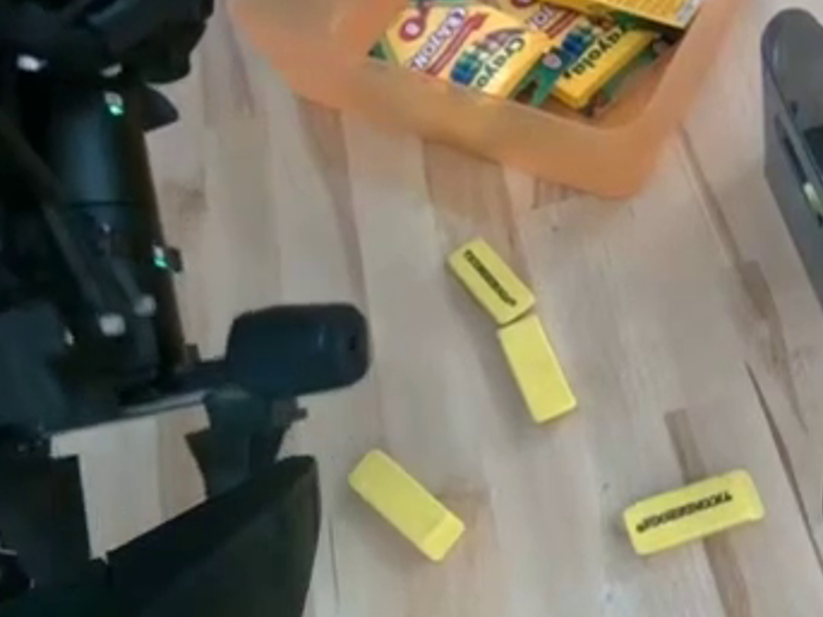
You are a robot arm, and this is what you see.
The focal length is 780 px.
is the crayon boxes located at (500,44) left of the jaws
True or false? true
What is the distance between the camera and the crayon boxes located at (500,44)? 437 mm
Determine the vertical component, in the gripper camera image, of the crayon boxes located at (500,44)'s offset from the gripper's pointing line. 70 mm up
